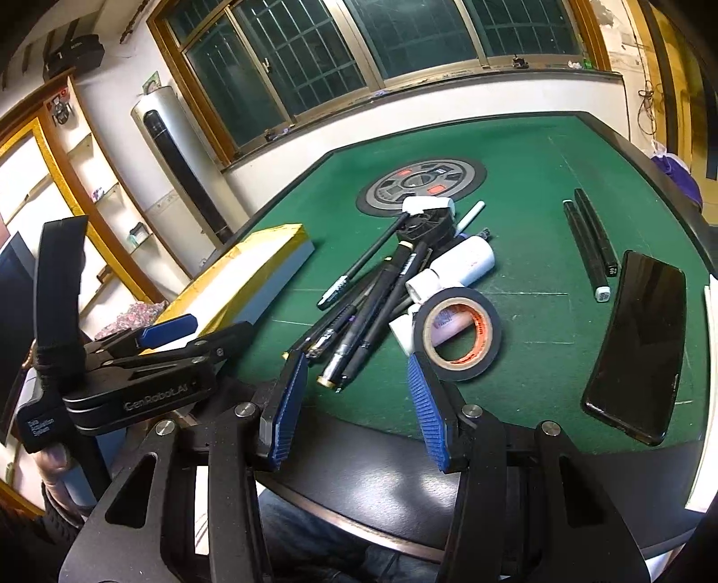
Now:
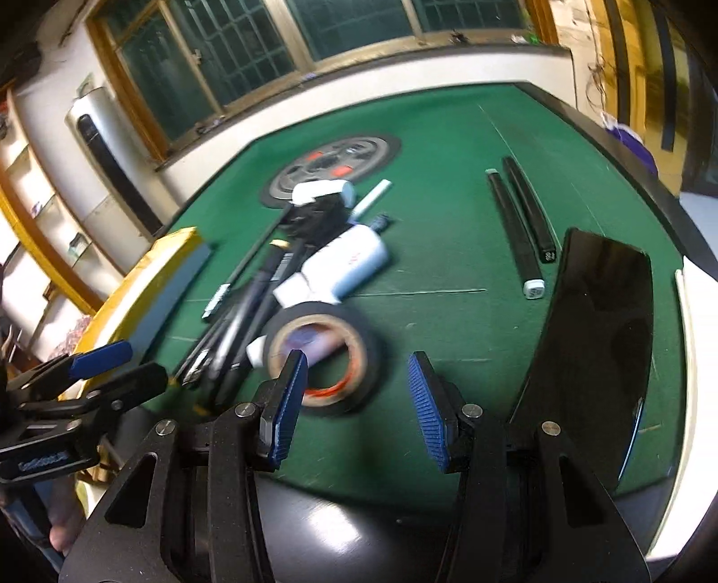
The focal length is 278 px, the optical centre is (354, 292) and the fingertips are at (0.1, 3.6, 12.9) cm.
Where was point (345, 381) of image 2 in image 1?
[476, 353]
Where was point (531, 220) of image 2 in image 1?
[598, 242]
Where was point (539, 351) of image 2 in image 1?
[606, 341]
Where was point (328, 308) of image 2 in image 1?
[469, 293]
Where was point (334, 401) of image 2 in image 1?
[466, 367]
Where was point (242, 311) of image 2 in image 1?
[374, 297]
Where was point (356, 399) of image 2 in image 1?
[481, 369]
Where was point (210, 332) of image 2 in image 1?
[334, 315]
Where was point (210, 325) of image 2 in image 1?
[330, 310]
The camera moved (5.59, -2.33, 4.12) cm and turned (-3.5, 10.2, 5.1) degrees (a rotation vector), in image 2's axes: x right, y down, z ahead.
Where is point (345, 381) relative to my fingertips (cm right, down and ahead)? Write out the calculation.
Same point in image 1: (476, 353)
Lens distortion: too large to triangulate
Estimated depth ~ 14.1 cm
Right of the camera ~ -0.5 cm
Down from the camera ~ 4.7 cm
From the fingertips = (right, down, depth) - fingertips = (-0.5, 4.7, 14.1) - (0.1, 3.6, 12.9) = (-0.6, 1.1, 1.2) cm
Between the fingers? maybe
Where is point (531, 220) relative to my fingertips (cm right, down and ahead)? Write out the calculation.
Same point in image 1: (598, 242)
Lens distortion: too large to triangulate
Estimated depth ~ 17.2 cm
Right of the camera ~ 13.2 cm
Down from the camera ~ -5.4 cm
From the fingertips = (right, down, depth) - fingertips = (13.2, -5.4, 17.2) - (0.1, 3.6, 12.9) = (13.1, -9.0, 4.3) cm
Between the fingers? no
